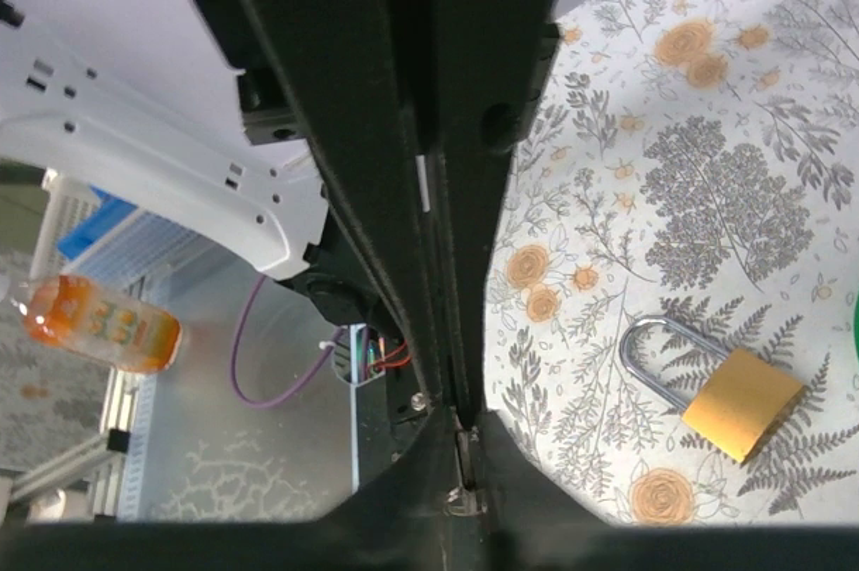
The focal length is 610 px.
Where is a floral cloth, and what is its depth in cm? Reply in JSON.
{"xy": [711, 184], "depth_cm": 43.1}
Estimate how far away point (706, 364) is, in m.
0.388
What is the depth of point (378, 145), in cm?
10.6
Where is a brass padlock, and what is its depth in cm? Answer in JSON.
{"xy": [742, 405], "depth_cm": 35.0}
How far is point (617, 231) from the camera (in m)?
0.462
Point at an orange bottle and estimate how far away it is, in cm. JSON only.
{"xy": [99, 328], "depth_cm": 68.4}
